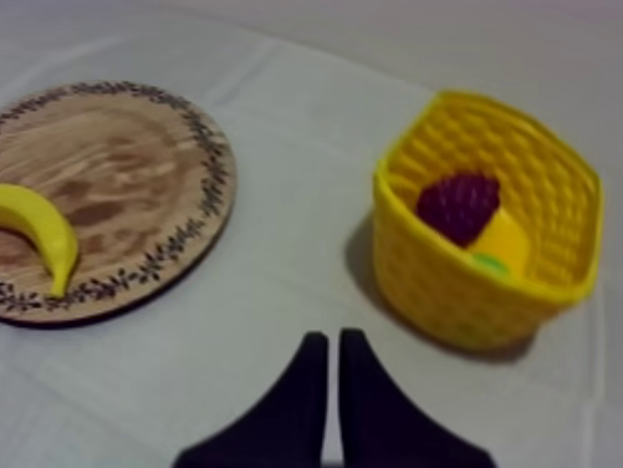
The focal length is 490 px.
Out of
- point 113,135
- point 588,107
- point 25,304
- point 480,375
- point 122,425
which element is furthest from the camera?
point 588,107

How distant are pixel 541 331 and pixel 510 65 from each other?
1.153ft

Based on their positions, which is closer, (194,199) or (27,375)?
(27,375)

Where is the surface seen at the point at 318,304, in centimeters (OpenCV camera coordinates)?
(0.5, 5.3, 36.4)

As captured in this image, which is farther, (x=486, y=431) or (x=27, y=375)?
(x=486, y=431)

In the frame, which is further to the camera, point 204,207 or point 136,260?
point 204,207

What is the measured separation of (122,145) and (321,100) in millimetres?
230

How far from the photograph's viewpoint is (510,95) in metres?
0.58

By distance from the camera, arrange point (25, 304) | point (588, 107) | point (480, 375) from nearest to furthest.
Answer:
point (25, 304) < point (480, 375) < point (588, 107)

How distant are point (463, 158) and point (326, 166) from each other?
13.7cm

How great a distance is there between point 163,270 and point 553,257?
0.33m

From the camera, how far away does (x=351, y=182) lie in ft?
1.51

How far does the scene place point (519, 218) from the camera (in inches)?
18.13

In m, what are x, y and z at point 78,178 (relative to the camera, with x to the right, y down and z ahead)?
(-0.210, -0.049, 0.398)

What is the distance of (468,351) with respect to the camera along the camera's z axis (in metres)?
0.36

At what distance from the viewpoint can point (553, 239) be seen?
415 millimetres

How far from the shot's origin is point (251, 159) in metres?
0.45

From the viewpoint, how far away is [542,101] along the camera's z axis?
56.5cm

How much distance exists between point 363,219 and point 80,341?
25.9cm

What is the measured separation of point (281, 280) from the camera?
1.221 ft

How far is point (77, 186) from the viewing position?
0.39 meters

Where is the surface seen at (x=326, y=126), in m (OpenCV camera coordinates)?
(0.015, -0.115, 0.510)

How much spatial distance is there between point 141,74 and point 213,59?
9.3cm
